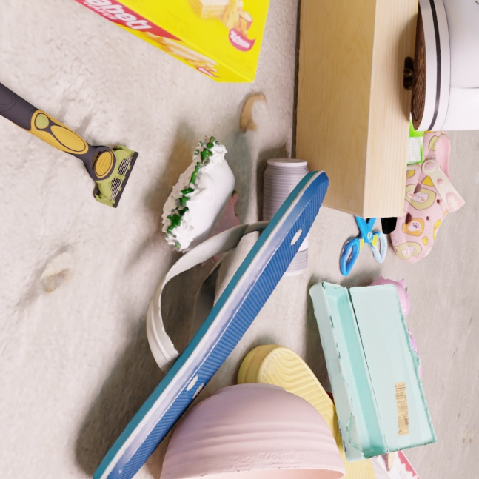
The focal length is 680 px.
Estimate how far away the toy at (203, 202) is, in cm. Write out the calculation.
Edge pixels: (224, 145), (171, 246)
Actual size parallel to the image plane ≈ 9.2 cm
Size in the image = √((224 - 171)² + (246 - 145)²) = 114 px
Distance = focal length × actual size / size in the image = 680 × 9.2 / 114 = 54.9 cm
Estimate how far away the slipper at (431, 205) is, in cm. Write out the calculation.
Edge pixels: (446, 134), (413, 262)
Actual size parallel to the image plane ≈ 17.7 cm
Size in the image = √((446 - 413)² + (262 - 134)²) = 132 px
Distance = focal length × actual size / size in the image = 680 × 17.7 / 132 = 91.2 cm
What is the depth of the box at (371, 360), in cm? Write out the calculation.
Edge pixels: (354, 286), (392, 452)
Actual size parallel to the image plane ≈ 18.7 cm
Size in the image = √((392 - 354)² + (452 - 286)²) = 170 px
Distance = focal length × actual size / size in the image = 680 × 18.7 / 170 = 74.8 cm
